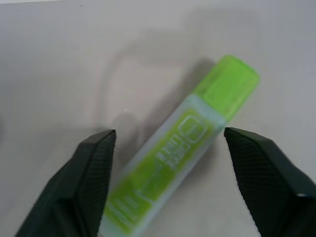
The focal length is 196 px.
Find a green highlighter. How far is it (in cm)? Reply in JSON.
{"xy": [180, 150], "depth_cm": 9.3}
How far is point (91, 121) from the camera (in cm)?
11.0
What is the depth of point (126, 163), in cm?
10.5
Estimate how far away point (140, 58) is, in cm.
12.2
